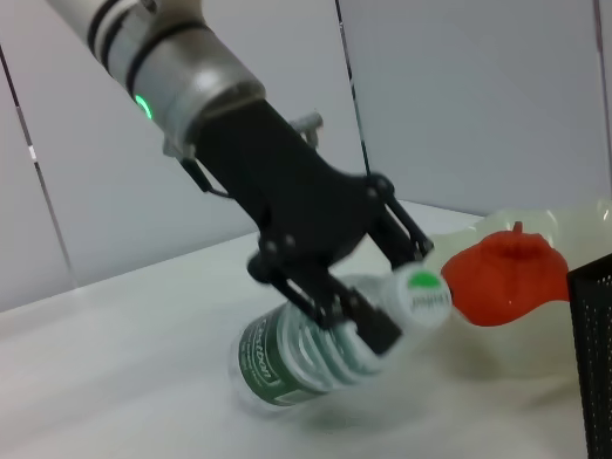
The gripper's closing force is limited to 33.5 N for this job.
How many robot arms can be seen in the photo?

There is one robot arm in view.

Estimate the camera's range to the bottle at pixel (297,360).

approximately 15.0 in

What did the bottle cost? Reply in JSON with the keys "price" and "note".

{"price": null, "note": "The photo can't show what the bottle cost."}

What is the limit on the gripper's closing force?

The gripper's closing force is limited to 33.5 N.

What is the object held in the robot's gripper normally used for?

It is a bottle, normally used for holding a drink such as water.

